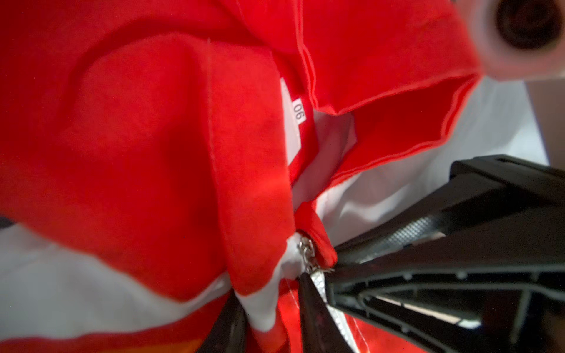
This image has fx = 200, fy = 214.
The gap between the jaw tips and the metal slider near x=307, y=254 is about 2 cm.
